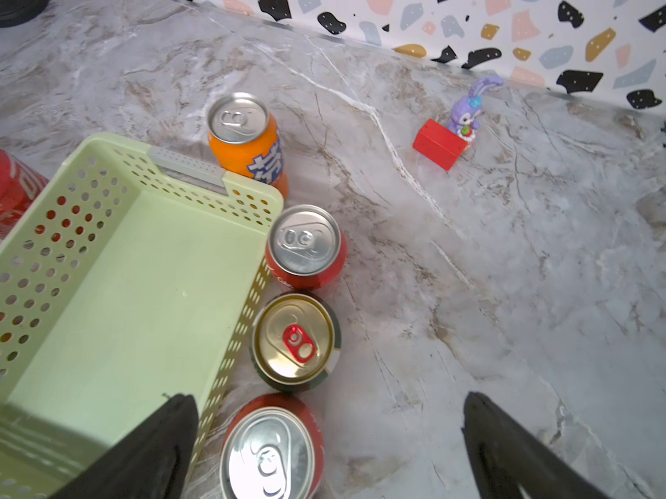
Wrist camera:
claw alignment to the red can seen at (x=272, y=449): 35 millimeters left, then 85 millimeters down
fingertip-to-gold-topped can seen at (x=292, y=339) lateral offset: 26 millimeters left
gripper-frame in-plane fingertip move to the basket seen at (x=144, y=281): 205 millimeters left, then 79 millimeters down
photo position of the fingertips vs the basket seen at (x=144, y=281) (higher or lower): lower
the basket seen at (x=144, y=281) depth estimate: 306 millimeters
